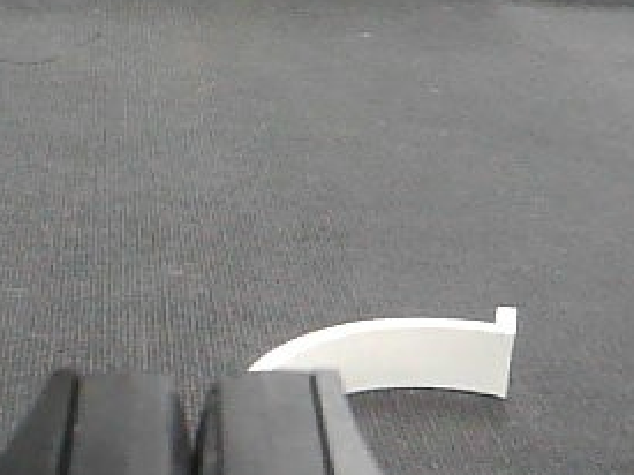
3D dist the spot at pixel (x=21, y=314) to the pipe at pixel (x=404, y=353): 5.7 inches
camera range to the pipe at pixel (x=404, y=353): 16.5 inches
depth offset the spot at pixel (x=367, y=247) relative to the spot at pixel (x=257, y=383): 16.5 inches
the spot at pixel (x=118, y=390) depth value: 4.0 inches
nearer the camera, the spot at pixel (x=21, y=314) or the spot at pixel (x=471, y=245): The spot at pixel (x=21, y=314)
